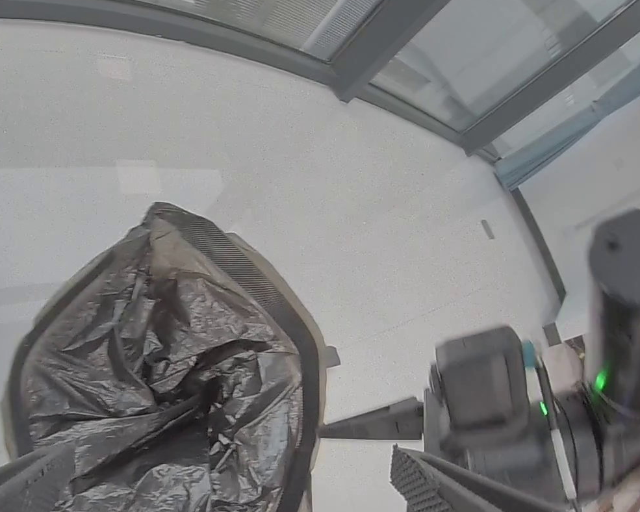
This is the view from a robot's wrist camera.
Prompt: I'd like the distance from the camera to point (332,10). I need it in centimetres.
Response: 106.8 centimetres

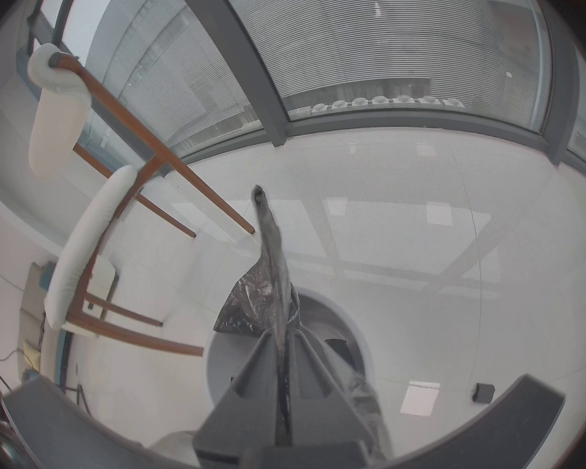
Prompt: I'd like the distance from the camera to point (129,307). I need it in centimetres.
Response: 72.5 centimetres

